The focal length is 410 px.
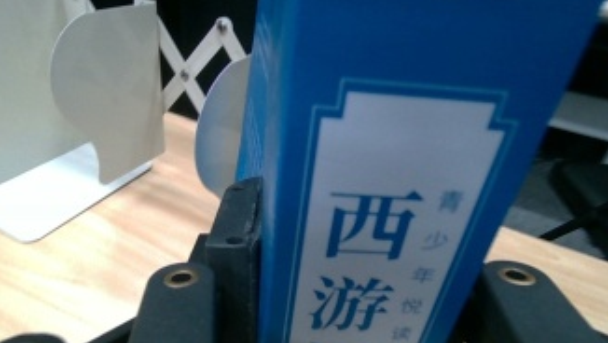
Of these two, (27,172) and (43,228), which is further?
(27,172)

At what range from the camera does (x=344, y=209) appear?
0.184ft

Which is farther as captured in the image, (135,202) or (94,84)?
(135,202)

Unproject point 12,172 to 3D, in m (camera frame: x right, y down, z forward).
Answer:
(-0.260, 0.001, 0.348)

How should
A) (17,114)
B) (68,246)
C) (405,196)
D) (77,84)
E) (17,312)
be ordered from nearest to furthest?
1. (405,196)
2. (17,312)
3. (77,84)
4. (68,246)
5. (17,114)

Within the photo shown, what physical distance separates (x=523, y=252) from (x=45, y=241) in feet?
1.28

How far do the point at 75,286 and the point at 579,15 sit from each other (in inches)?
11.99

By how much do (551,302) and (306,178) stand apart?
46mm

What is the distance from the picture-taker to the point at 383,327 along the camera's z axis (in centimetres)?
6.8

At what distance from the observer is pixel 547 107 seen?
0.05 m

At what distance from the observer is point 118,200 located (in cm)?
34.7

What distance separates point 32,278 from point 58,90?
0.13 metres

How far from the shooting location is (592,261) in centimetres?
35.7

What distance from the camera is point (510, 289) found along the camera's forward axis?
69 millimetres

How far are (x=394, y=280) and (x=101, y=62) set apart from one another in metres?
0.29

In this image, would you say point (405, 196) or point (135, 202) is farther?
point (135, 202)

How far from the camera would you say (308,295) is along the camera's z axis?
64 mm

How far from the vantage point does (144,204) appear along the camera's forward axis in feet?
1.14

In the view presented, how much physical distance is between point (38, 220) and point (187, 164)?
140 millimetres

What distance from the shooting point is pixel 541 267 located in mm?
343

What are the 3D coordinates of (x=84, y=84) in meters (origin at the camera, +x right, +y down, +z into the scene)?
(-0.153, -0.060, 0.277)

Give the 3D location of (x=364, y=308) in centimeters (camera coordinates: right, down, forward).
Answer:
(1.0, 2.2, 6.6)

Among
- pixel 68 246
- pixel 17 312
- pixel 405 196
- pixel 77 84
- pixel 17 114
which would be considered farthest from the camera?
pixel 17 114
